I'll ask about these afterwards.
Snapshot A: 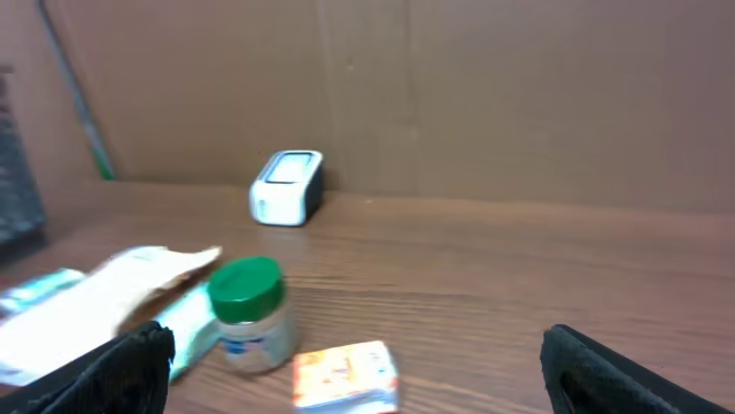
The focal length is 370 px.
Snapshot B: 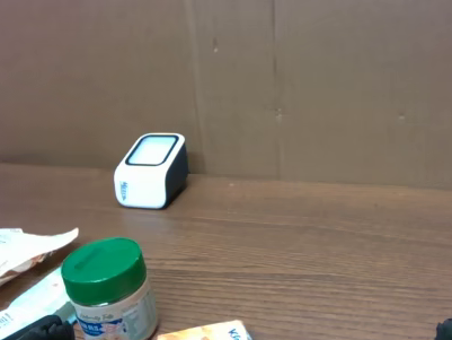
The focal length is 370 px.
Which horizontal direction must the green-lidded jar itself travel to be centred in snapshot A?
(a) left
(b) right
(b)
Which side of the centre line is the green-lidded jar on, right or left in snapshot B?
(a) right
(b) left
(b)
